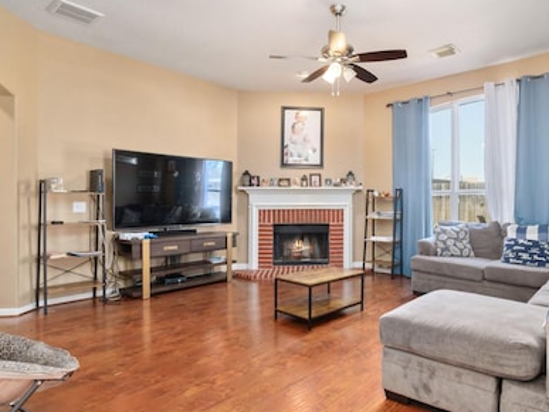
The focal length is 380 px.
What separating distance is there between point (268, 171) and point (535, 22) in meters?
3.95

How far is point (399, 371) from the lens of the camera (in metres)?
1.95

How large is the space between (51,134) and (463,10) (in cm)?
428

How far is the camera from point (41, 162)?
436cm

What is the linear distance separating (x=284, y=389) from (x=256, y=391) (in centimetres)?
17

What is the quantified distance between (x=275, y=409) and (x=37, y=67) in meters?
4.11

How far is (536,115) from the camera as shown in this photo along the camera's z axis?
12.7 ft

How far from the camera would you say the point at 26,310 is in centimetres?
417

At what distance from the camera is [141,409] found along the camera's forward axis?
7.03ft

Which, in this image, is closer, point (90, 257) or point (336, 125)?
point (90, 257)

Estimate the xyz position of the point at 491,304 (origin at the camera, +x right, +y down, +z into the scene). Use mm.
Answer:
(1302, 590, 2038)

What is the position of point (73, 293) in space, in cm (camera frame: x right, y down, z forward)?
(-214, 97, 457)

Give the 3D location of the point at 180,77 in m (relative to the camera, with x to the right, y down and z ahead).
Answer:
(-1.19, -1.72, 5.38)

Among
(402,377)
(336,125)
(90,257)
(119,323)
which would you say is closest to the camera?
(402,377)

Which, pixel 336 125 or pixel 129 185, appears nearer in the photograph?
pixel 129 185

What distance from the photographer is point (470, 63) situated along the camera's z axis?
431cm

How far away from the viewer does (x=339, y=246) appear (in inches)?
229

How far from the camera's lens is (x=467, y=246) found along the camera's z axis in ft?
13.6

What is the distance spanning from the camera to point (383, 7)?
3188 mm

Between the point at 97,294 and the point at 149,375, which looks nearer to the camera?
the point at 149,375

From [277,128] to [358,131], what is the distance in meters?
1.28

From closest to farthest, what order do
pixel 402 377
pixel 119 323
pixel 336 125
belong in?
pixel 402 377 < pixel 119 323 < pixel 336 125

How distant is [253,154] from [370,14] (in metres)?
3.08
